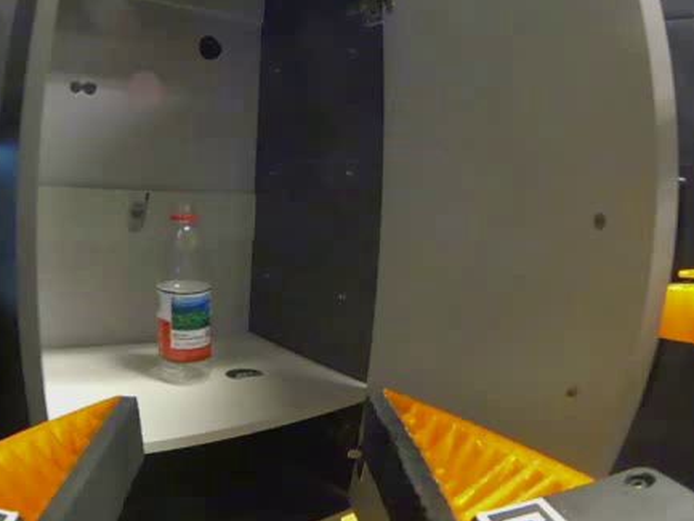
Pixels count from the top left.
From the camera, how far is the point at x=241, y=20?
657 mm
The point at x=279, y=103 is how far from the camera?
661 mm
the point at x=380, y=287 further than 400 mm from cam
yes
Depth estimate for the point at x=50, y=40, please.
261 mm
